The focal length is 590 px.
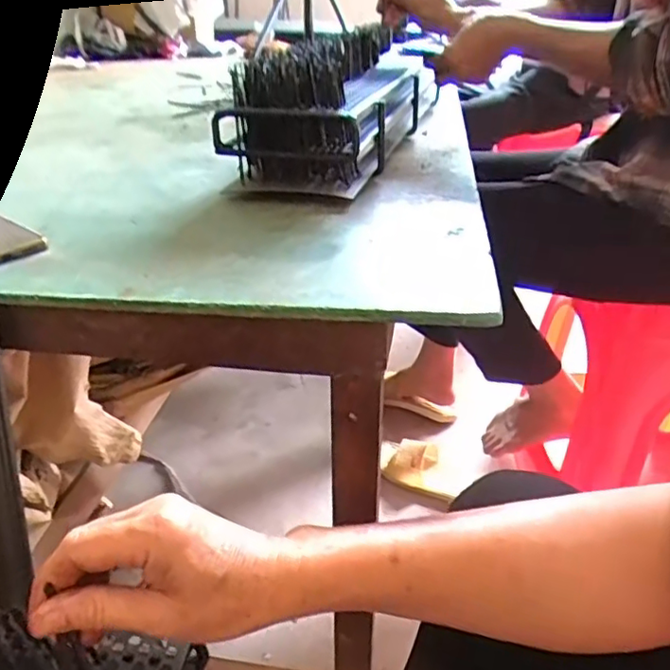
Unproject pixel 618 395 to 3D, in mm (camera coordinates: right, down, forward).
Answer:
(403, 85, 844)

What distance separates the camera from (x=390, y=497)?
1.110m

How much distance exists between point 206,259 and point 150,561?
27.8 centimetres

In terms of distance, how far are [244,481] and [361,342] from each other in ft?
2.550

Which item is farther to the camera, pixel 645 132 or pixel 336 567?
pixel 645 132

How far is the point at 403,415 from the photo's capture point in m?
1.311

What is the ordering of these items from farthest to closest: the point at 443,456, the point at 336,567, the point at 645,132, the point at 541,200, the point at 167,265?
the point at 443,456, the point at 541,200, the point at 645,132, the point at 167,265, the point at 336,567

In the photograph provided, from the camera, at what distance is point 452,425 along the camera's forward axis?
4.137 feet

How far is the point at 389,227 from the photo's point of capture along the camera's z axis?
582 millimetres

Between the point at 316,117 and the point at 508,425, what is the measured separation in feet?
2.106

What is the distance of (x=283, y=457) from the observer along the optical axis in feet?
3.788

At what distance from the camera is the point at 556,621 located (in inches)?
12.37

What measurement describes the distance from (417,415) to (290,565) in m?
1.018

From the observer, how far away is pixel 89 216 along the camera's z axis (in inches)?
23.90

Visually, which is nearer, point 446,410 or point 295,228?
point 295,228

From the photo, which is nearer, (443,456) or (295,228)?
(295,228)

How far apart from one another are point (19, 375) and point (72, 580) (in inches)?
17.67

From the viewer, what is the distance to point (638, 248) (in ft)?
2.168

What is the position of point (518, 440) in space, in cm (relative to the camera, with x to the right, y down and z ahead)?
(30.3, 17.4, 98.3)

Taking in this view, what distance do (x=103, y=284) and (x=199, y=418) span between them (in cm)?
92.7

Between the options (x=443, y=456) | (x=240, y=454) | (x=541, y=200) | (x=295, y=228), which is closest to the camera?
(x=295, y=228)

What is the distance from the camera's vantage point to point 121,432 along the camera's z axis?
37.63 inches

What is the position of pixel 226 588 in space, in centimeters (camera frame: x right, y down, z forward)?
(-5.2, 12.1, 28.4)
